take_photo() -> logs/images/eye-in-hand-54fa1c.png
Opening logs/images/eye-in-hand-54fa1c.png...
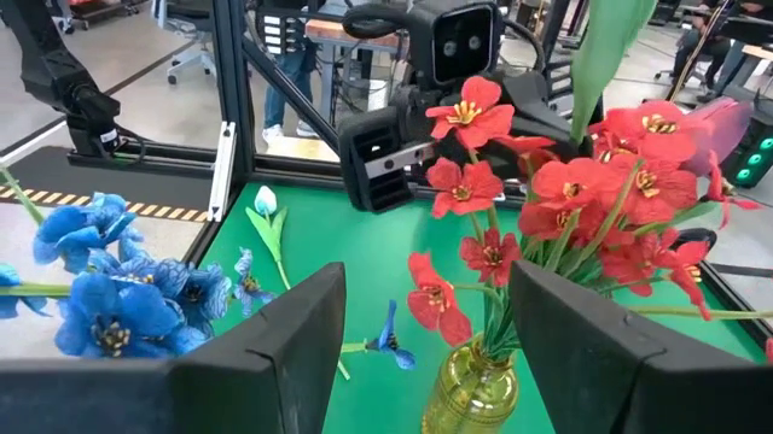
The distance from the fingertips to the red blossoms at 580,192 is 3.4 inches.
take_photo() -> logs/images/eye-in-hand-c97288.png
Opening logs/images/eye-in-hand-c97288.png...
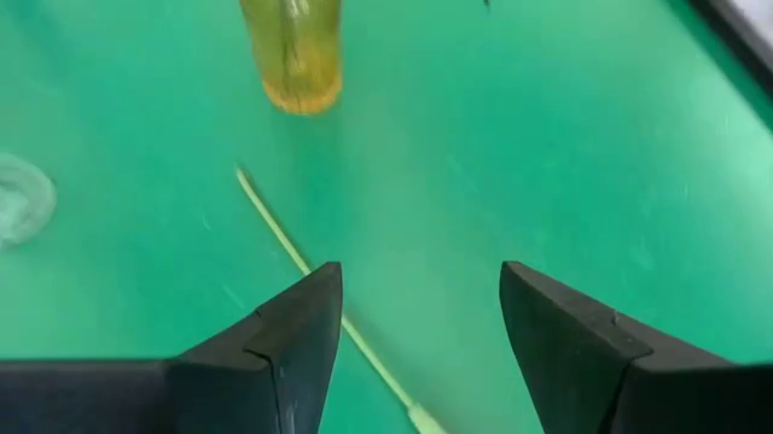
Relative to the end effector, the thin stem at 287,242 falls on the left.
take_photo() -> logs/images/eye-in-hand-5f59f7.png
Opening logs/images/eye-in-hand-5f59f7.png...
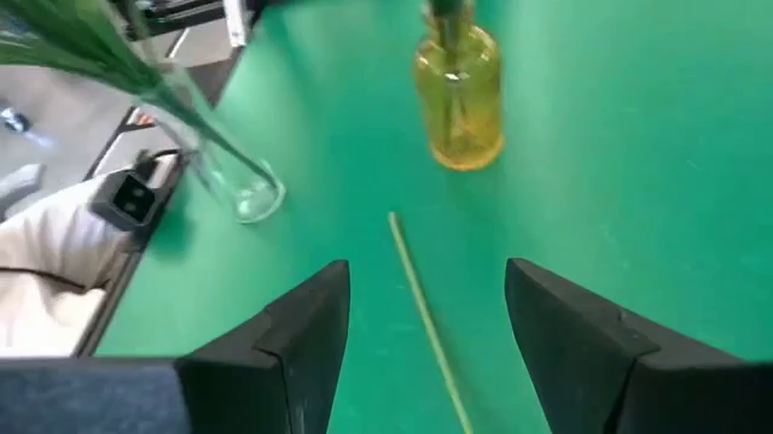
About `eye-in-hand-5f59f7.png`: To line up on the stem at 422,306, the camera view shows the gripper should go down.
